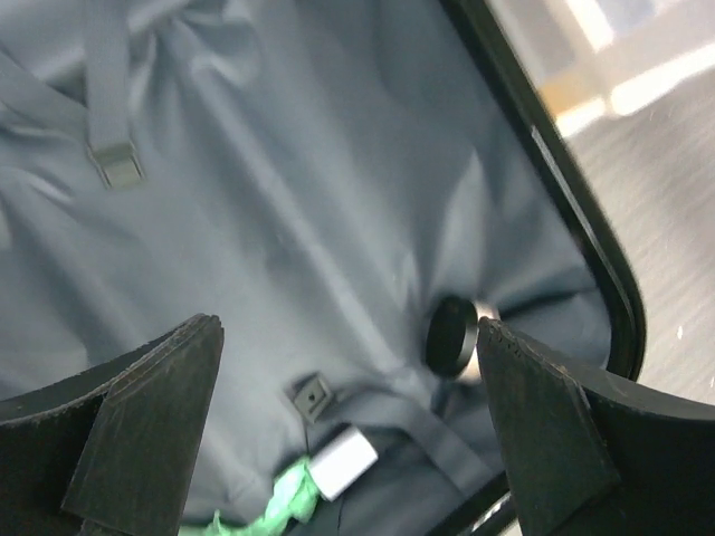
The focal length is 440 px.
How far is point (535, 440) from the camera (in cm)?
10.2
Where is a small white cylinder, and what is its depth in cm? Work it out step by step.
Pixel: (349, 455)
Opposite edges: (316, 485), (367, 439)
Apparent size = √((367 − 316)² + (485 − 439)²) = 69 px
Physical size ≈ 4.7 cm
Depth = focal length × physical size / apparent size = 440 × 4.7 / 69 = 30.0 cm
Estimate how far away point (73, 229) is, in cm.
28.7
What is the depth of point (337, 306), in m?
0.328
